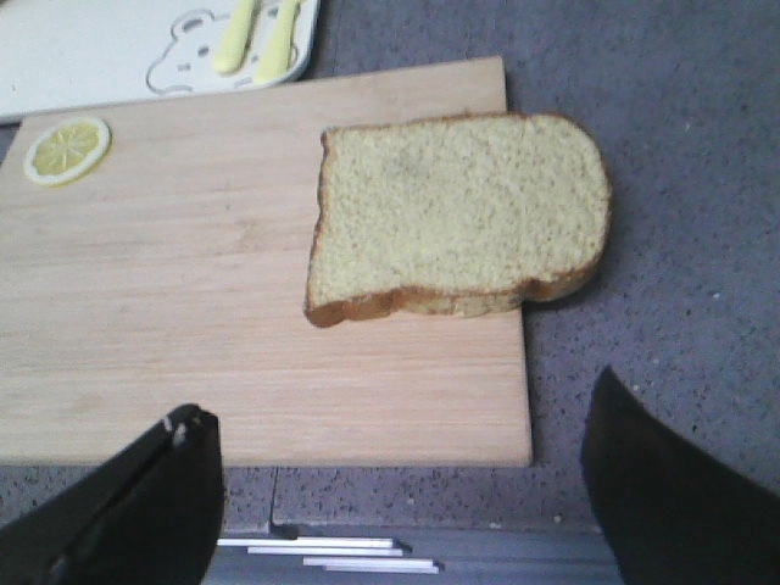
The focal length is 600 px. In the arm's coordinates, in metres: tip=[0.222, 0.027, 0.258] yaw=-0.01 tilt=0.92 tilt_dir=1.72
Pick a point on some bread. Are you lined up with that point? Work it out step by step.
Bread: at (467, 216)
Where the gripper would land if it went straight down: (477, 544)
Gap right in the image ≈ 0.012 m
Gap up in the image ≈ 0.137 m
Image right, in the arm's axes = (cos(yaw), sin(yaw)) = (cos(-0.01), sin(-0.01)) = (1.000, -0.010)
Image up, in the arm's axes = (-sin(yaw), cos(yaw)) = (0.010, 1.000)
Move = gap right × image right + gap up × image up = 0.012 × (1.000, -0.010) + 0.137 × (0.010, 1.000) = (0.013, 0.137) m
New position = tip + move = (0.222, 0.027) + (0.013, 0.137) = (0.235, 0.164) m
Distance to move = √(0.013² + 0.137²) = 0.138 m
Lined up (within 0.02 m)? 0.138 ≥ 0.02, so no
